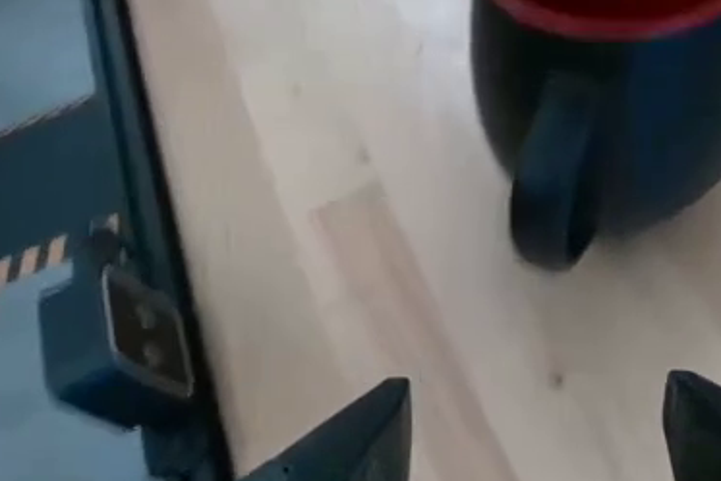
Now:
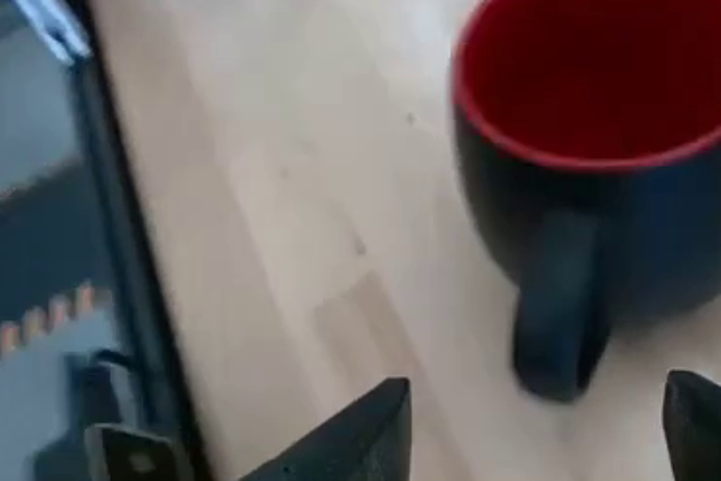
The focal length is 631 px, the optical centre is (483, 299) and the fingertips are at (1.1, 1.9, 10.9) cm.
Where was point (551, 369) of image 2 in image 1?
[545, 224]
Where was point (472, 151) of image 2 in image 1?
[484, 24]
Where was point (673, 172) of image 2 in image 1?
[669, 45]
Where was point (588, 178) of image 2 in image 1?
[590, 43]
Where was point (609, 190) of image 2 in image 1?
[609, 56]
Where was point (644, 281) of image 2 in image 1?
[633, 168]
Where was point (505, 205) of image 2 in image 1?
[510, 80]
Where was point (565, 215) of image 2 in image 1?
[565, 80]
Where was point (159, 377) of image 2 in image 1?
[160, 259]
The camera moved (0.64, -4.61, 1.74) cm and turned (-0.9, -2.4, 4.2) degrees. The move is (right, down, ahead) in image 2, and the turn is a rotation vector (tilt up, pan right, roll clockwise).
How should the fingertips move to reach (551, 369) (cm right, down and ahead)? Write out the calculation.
In image 1: (545, 224)
Lens distortion: small
With the camera's turn undone = (545, 224) rotated by (0.9, 2.4, -4.2) degrees = (566, 208)
Disparity in y = 208 - 369 = -161 px
Pixels from centre = 208 - 299 = -91 px
Depth = (focal length × move down - pixels from centre × move ahead) / disparity = (631 × (-4.61) - (-91) × 1.74) / (-161) = (-2908.91 - (-158.34)) / (-161) = -2750.57 / (-161) = 17.1 cm
Right of the camera = (x - centre x) × depth / focal length = (551 - 483) × 17.1 / 631 = 1.8 cm
Down from the camera = (y - centre y) × depth / focal length = (369 - 299) × 17.1 / 631 = 1.9 cm
Offset = (right, down, depth) - fingertips = (1.8, 1.9, 17.1) - (1.1, 1.9, 10.9) = (0.7, 0.0, 6.2) cm
Between the fingers? no
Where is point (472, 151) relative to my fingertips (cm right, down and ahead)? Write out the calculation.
In image 1: (484, 24)
Lens distortion: small
With the camera's turn undone = (484, 24) rotated by (0.9, 2.4, -4.2) degrees = (490, 12)
Disparity in y = 12 - 151 = -139 px
Pixels from centre = 12 - 299 = -287 px
Depth = (focal length × move down - pixels from centre × move ahead) / disparity = (631 × (-4.61) - (-287) × 1.74) / (-139) = (-2908.91 - (-499.38)) / (-139) = -2409.53 / (-139) = 17.3 cm
Right of the camera = (x - centre x) × depth / focal length = (472 - 483) × 17.3 / 631 = -0.3 cm
Down from the camera = (y - centre y) × depth / focal length = (151 - 299) × 17.3 / 631 = -4.1 cm
Offset = (right, down, depth) - fingertips = (-0.3, -4.1, 17.3) - (1.1, 1.9, 10.9) = (-1.4, -6.0, 6.4) cm
Between the fingers? no
